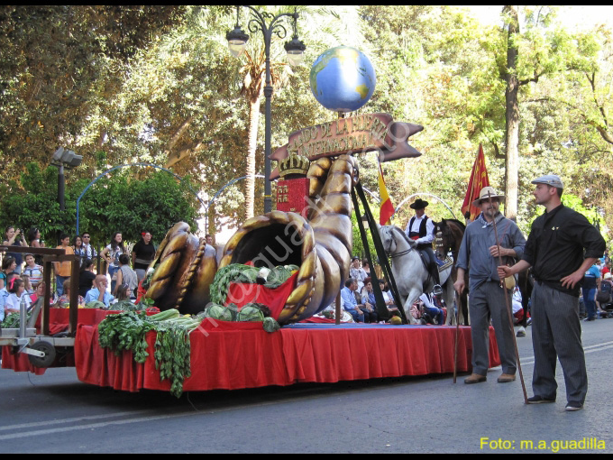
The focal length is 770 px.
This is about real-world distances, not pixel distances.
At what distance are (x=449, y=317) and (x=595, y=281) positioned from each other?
970 centimetres

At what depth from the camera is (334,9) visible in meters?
27.2

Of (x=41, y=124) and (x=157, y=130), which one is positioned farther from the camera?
(x=157, y=130)

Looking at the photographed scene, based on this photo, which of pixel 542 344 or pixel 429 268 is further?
pixel 429 268

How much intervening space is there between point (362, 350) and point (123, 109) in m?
25.9

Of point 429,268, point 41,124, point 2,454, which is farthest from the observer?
point 41,124

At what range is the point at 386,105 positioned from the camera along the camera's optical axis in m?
43.2

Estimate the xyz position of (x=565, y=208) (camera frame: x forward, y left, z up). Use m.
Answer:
(7.58, -2.57, 0.21)

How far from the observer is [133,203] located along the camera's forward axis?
23941mm

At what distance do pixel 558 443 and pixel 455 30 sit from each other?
870 inches

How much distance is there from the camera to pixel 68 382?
32.6ft

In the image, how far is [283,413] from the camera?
7.47 metres

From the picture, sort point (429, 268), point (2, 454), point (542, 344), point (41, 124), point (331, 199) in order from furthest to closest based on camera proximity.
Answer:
point (41, 124) > point (429, 268) > point (331, 199) > point (542, 344) > point (2, 454)

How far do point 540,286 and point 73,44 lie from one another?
34.7 ft

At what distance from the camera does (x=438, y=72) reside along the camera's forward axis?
41381 millimetres

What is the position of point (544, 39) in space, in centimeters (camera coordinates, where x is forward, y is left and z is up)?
(2505, -781, 624)

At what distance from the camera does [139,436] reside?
6.41 metres

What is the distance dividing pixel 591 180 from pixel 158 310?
43.8m

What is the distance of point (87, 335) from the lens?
8.07 meters

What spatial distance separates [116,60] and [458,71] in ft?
121

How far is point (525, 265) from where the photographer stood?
7.84m

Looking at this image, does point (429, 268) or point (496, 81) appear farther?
point (496, 81)

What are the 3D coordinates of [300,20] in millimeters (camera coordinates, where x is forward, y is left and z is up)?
(27642, 211, 7564)
